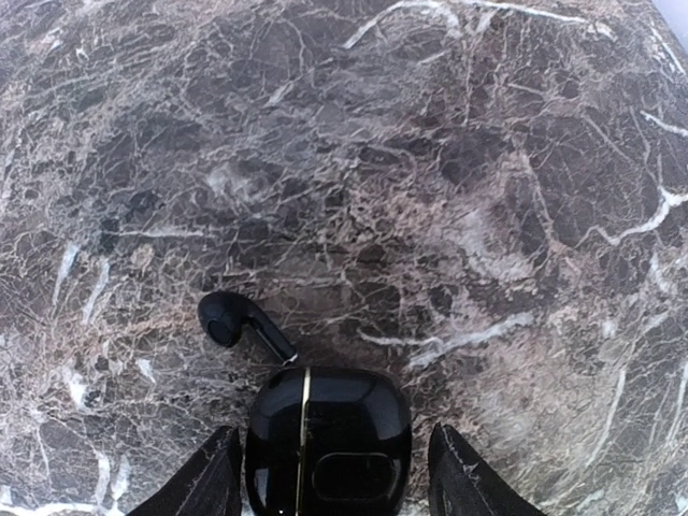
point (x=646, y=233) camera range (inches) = 4.8
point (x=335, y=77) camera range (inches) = 4.9
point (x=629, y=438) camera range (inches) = 4.2
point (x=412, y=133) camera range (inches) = 4.8
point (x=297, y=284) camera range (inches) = 4.4
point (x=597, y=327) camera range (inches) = 4.5
